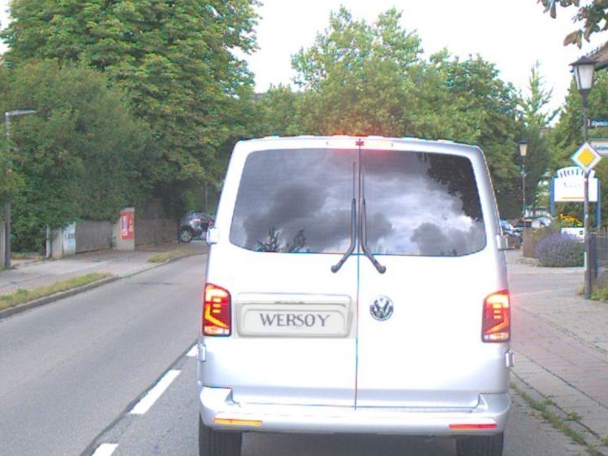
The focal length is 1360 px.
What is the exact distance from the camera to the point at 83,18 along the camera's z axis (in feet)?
175

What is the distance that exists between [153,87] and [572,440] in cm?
4387

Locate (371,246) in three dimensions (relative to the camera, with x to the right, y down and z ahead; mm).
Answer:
(373, 100, 7545)

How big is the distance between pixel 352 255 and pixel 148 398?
4426 millimetres

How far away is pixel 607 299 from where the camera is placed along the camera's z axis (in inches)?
916

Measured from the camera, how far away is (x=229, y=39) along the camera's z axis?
59.0 metres

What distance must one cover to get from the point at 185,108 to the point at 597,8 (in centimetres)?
4336

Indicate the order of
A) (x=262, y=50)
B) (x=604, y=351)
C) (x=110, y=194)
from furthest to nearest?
(x=262, y=50), (x=110, y=194), (x=604, y=351)

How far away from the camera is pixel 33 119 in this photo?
4026 centimetres

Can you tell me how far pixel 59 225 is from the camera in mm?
41491

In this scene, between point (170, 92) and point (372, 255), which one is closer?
point (372, 255)

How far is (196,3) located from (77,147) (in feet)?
49.1

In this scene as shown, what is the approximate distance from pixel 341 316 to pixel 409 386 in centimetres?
52

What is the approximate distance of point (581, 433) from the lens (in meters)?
9.70

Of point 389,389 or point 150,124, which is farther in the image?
point 150,124

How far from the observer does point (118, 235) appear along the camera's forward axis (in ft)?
169

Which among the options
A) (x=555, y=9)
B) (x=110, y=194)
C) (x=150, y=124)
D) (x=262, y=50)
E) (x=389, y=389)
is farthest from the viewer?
(x=262, y=50)

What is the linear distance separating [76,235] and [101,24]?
37.7ft

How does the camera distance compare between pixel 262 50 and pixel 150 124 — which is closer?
pixel 150 124

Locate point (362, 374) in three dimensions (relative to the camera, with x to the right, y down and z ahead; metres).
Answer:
(0.32, 0.77, 7.51)

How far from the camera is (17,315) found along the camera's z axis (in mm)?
20371

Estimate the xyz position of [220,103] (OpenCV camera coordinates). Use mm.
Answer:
(-3430, -4925, 56010)

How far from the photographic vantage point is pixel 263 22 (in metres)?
58.2
